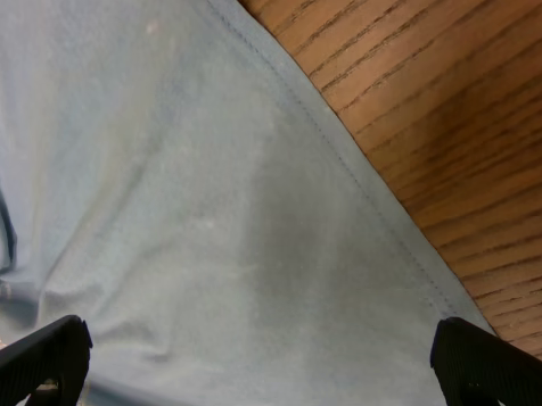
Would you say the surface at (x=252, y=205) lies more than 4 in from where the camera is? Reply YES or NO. YES
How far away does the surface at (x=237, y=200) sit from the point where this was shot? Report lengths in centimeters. 17.9
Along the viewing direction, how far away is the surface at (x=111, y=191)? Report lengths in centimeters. 20.2
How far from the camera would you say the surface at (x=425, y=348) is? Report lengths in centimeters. 17.0
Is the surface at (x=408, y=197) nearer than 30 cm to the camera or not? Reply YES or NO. YES
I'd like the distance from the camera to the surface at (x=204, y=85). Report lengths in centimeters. 16.7
